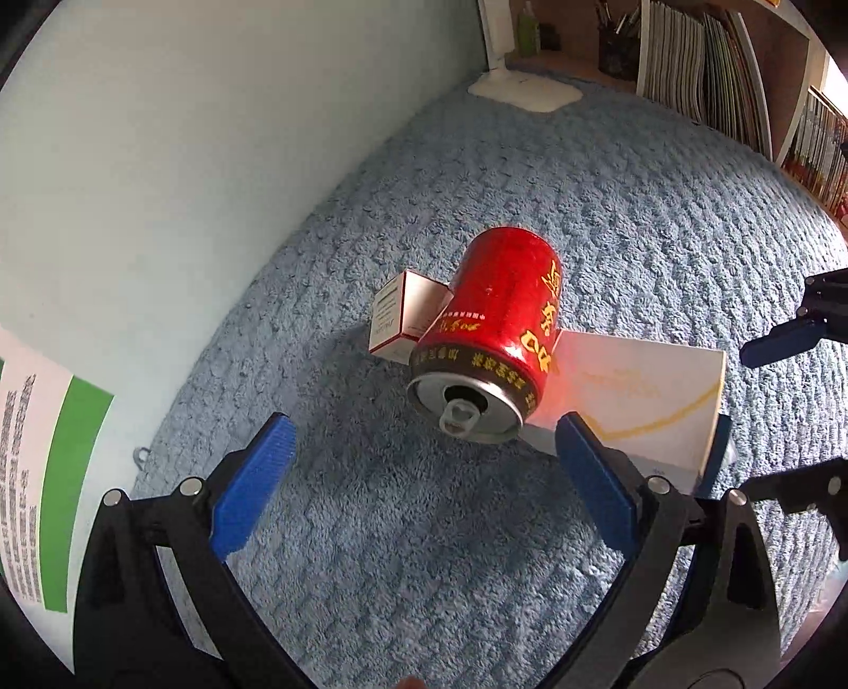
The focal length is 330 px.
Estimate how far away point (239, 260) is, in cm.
28.0
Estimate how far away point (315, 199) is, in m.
0.325
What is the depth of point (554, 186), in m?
0.274
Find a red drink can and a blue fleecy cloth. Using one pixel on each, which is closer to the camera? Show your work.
Red drink can: pixel (493, 329), depth ≈ 13.1 cm
Blue fleecy cloth: pixel (530, 212), depth ≈ 26.7 cm
Depths: 13.1 < 26.7
Answer: red drink can
